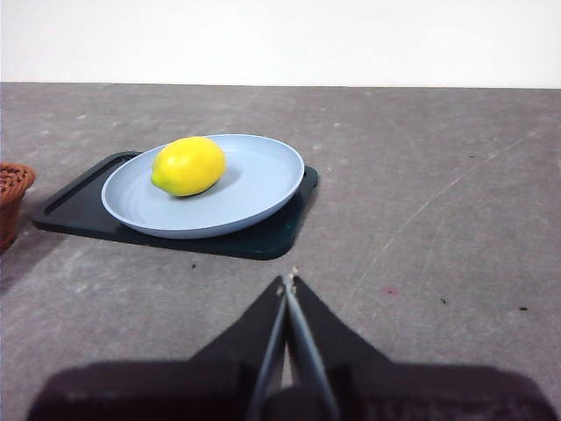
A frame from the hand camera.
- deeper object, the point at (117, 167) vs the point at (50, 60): The point at (50, 60).
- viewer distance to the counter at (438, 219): 369 mm.
